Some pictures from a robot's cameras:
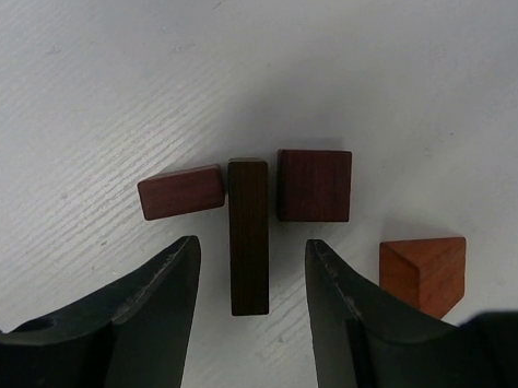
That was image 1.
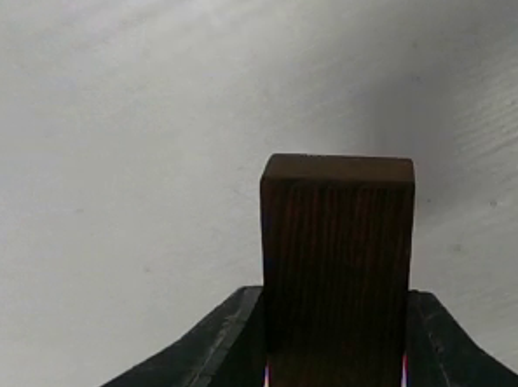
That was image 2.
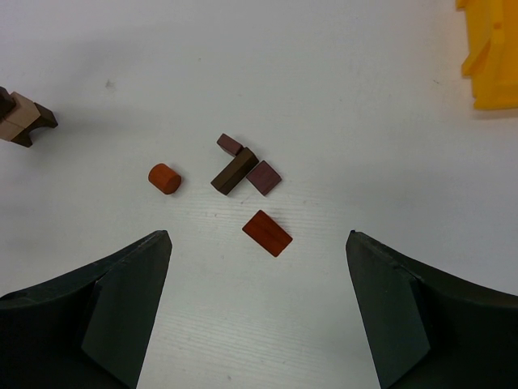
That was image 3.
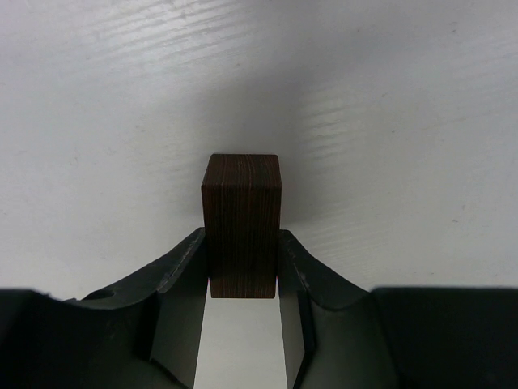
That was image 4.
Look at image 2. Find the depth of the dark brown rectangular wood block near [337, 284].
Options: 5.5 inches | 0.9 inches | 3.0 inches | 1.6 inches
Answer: 5.5 inches
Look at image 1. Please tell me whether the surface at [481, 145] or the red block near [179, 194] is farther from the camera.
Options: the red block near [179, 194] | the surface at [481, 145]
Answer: the surface at [481, 145]
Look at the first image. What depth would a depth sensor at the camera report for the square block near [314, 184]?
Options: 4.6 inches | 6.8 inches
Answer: 6.8 inches
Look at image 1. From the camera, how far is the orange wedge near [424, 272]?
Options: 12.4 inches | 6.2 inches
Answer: 6.2 inches
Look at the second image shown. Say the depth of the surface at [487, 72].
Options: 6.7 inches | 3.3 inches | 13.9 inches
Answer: 6.7 inches
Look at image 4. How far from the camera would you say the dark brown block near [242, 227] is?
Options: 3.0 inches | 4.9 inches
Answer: 4.9 inches
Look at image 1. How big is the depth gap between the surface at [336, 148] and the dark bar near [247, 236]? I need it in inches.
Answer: 1.1 inches
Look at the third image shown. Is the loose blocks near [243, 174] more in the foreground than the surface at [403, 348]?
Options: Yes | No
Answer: No
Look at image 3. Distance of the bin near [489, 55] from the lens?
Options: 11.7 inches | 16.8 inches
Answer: 11.7 inches
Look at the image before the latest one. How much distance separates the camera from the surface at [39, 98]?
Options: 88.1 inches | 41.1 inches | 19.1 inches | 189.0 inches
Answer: 19.1 inches
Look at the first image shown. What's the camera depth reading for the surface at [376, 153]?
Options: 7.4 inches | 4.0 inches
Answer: 7.4 inches
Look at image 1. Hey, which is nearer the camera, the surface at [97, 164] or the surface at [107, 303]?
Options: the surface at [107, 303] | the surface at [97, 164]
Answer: the surface at [107, 303]
